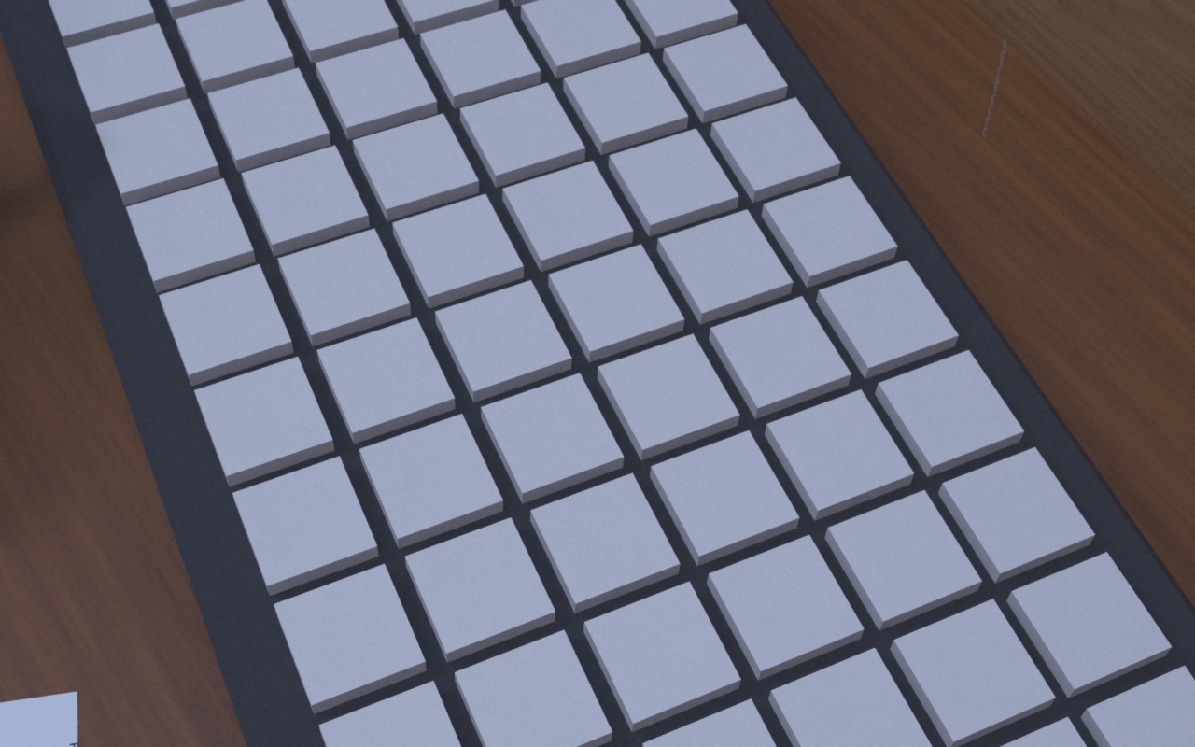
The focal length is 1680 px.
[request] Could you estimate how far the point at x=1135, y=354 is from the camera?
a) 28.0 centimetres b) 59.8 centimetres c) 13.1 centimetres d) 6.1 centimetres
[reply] a
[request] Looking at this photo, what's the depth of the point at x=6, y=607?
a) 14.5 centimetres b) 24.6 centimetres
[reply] b
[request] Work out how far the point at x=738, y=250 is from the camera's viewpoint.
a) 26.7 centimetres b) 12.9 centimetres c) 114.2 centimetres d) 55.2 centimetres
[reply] a
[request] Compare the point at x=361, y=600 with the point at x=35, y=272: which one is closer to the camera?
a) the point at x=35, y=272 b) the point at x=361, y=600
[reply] b
